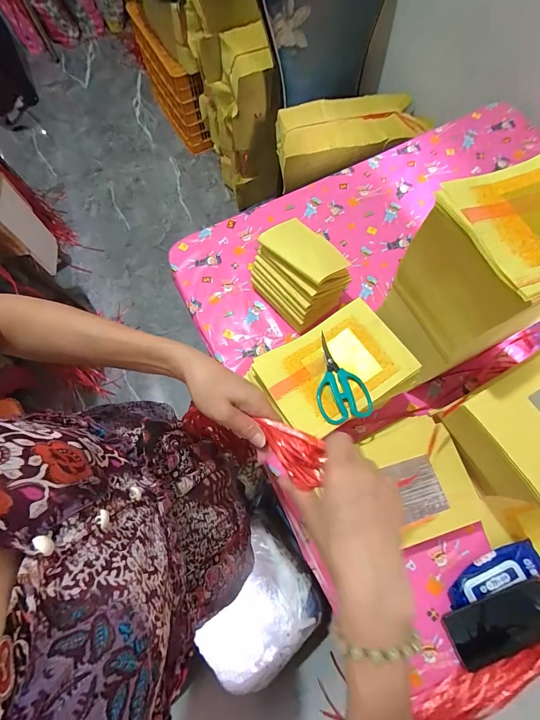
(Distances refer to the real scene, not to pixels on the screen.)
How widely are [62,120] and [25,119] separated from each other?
0.784ft

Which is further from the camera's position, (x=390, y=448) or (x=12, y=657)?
(x=390, y=448)

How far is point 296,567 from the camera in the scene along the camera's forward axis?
0.758m

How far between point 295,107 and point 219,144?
664mm

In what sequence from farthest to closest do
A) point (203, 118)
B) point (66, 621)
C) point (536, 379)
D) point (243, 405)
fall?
point (203, 118)
point (536, 379)
point (243, 405)
point (66, 621)

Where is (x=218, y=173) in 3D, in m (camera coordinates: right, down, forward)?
(-0.259, -0.937, 1.660)

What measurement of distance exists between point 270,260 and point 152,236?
1295 millimetres

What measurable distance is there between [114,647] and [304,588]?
683 mm

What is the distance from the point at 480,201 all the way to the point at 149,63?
1934mm

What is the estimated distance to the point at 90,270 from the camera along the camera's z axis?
160.3 cm

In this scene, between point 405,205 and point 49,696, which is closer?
point 49,696

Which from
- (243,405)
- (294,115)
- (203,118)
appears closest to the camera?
(243,405)

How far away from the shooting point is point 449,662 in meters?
0.511

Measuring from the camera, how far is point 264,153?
4.554 ft

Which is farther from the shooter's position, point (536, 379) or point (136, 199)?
point (136, 199)

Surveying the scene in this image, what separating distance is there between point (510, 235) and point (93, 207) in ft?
6.236

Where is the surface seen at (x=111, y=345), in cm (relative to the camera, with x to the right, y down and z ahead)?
(-16.6, -1.5, 34.4)

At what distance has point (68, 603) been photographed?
0.604ft

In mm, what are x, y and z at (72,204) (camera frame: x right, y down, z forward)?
(-1028, -809, 1711)

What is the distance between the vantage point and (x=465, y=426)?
537mm

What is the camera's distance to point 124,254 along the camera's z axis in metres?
1.657

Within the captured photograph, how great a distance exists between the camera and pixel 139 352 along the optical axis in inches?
13.43

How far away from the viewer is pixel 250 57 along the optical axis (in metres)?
1.129
